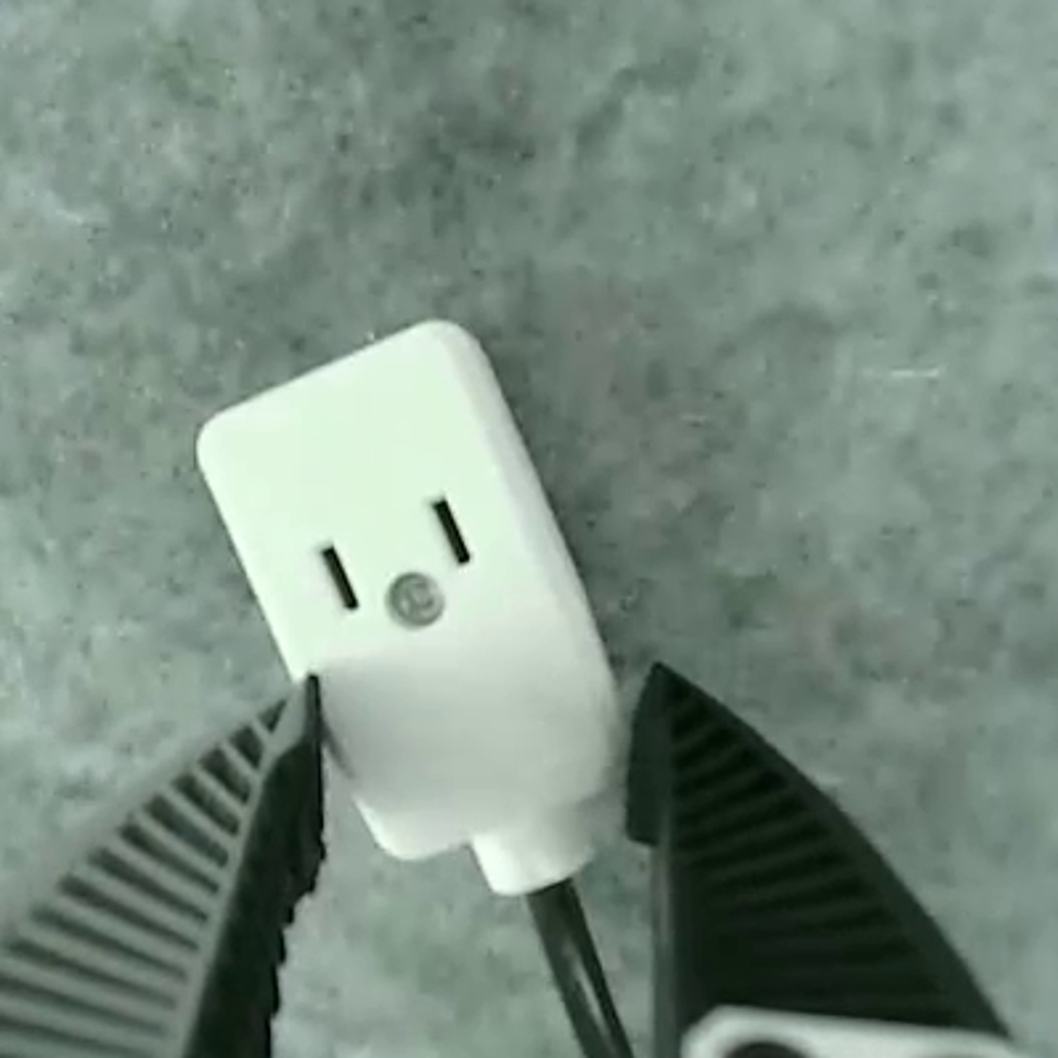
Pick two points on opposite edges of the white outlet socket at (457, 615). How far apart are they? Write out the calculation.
True size ≈ 2.8 cm
Opposite edges: (317, 675), (573, 566)
Size in pixels = √((573 − 317)² + (675 − 566)²) = 278 px
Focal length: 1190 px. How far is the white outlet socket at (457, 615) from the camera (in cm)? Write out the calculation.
Depth = focal length × true size / size in pixels = 1190 × 2.8 / 278 = 12.0 cm
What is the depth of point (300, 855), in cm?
11.2
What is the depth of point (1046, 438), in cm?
12.9
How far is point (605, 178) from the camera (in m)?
0.132
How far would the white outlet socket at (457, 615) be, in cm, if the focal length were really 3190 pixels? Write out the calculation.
Depth = focal length × true size / size in pixels = 3190 × 2.8 / 278 = 32.1 cm
